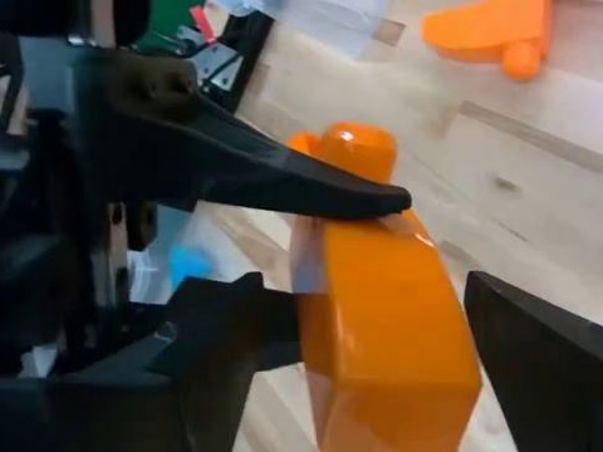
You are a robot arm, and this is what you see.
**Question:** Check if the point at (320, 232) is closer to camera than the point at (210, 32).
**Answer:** yes

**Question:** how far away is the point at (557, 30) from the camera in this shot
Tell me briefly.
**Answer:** Close to 0.289 m.

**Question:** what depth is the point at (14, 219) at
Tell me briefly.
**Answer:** Looks like 0.105 m.

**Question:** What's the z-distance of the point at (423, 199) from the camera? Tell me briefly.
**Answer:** About 0.352 m from the camera.

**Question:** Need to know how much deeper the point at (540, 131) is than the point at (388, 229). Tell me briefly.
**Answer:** It's 0.180 m farther away.

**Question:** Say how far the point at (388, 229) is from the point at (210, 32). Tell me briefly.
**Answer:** Around 0.573 m, point to point.

